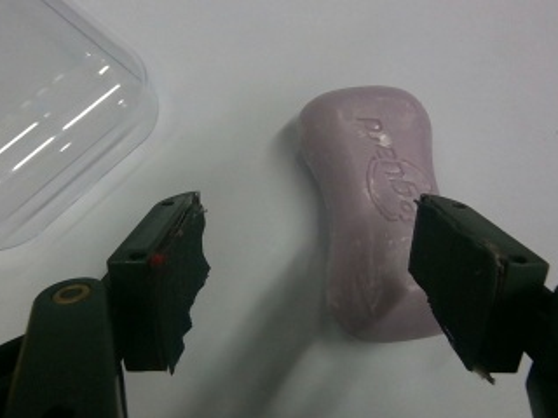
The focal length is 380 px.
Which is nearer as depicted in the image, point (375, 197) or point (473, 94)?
point (375, 197)

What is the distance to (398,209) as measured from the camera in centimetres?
12.0

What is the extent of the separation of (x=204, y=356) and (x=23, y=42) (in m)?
0.16

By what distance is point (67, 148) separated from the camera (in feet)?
0.50

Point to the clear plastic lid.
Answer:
(9,112)

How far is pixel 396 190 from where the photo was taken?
0.401 feet

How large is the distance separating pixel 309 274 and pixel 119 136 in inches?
3.77

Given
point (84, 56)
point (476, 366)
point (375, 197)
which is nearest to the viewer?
point (476, 366)

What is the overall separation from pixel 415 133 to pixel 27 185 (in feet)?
0.48

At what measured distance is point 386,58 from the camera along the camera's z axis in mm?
179

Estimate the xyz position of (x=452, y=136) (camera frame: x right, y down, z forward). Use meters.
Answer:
(0.077, -0.032, 0.168)

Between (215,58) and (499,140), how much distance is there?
13.3 cm

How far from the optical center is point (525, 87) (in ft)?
0.59

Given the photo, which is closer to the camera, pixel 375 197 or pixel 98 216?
pixel 375 197

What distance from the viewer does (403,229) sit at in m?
0.12

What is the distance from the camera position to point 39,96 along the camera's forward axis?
15.9 cm

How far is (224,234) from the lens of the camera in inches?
5.73

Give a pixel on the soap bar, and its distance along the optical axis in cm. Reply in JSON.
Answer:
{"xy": [361, 216], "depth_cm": 12.1}

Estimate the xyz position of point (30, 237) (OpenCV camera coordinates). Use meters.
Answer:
(-0.093, 0.011, 0.140)
